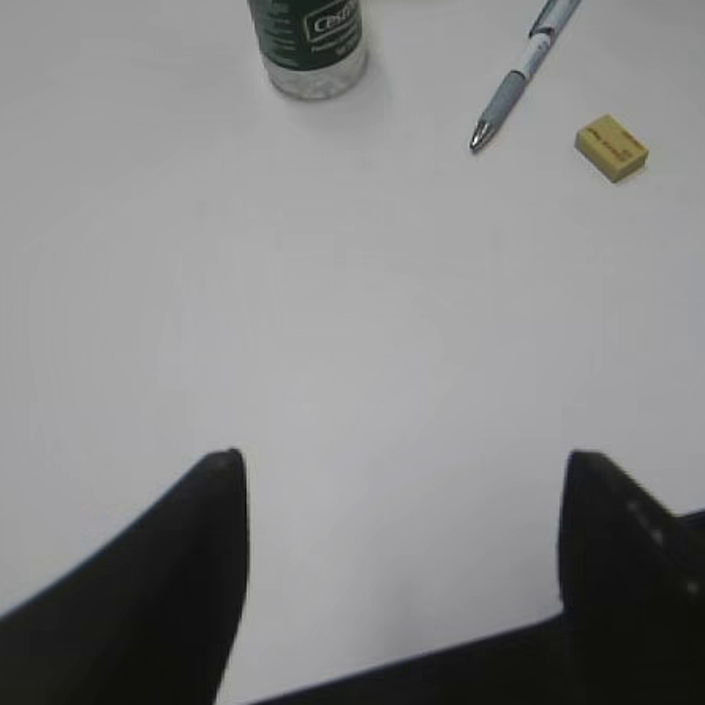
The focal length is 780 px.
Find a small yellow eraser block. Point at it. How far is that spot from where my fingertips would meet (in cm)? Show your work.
Where the fingertips would meet: at (402, 527), depth ≈ 12.0 cm
Small yellow eraser block: at (607, 144), depth ≈ 40.1 cm
Ahead = object depth − fingertip depth = 40.1 − 12.0 = 28.1 cm
Right of the fingertips ≈ 11.2 cm
Down from the fingertips ≈ -11.4 cm
Distance = √(ahead² + right² + down²) = √(28.1² + 11.2² + (-11.4)²) = 32.3 cm
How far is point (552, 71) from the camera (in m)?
0.440
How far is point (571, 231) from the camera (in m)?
0.389
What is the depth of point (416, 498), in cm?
32.8
